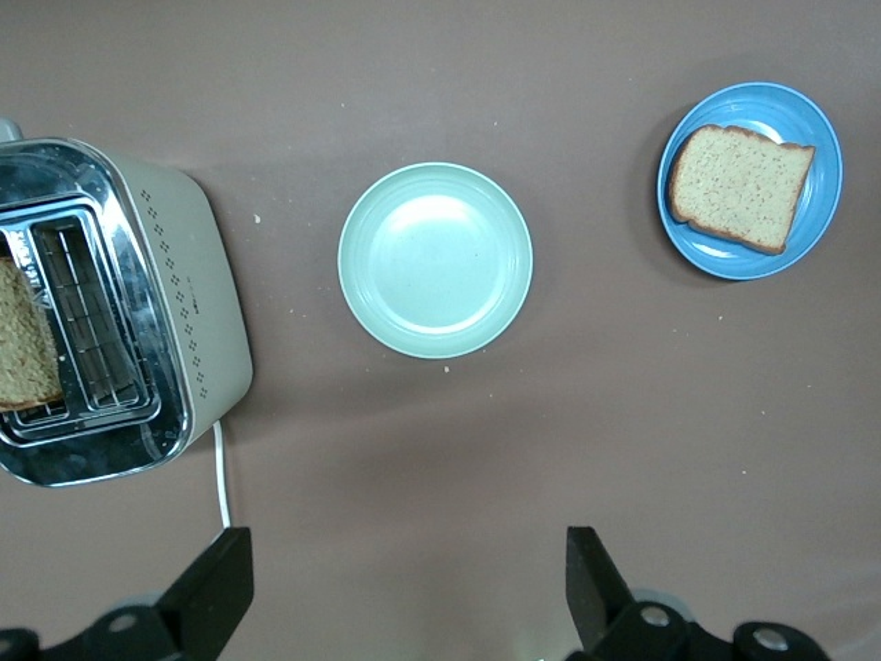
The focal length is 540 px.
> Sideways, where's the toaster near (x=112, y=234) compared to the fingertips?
0.224 metres left, roughly.
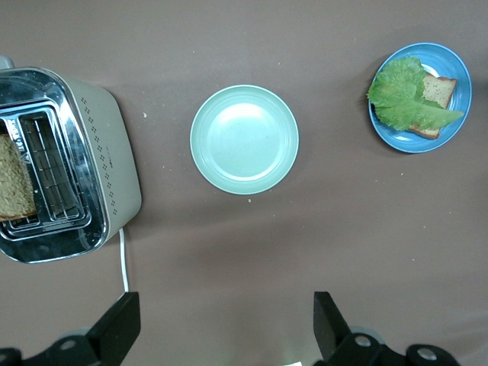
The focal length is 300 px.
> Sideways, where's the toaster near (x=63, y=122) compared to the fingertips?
0.218 metres left, roughly.
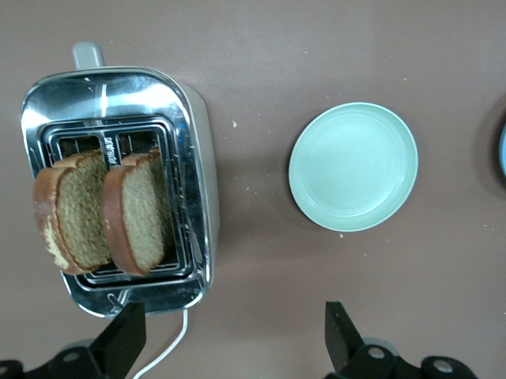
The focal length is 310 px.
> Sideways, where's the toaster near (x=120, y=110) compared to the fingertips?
0.108 metres left, roughly.
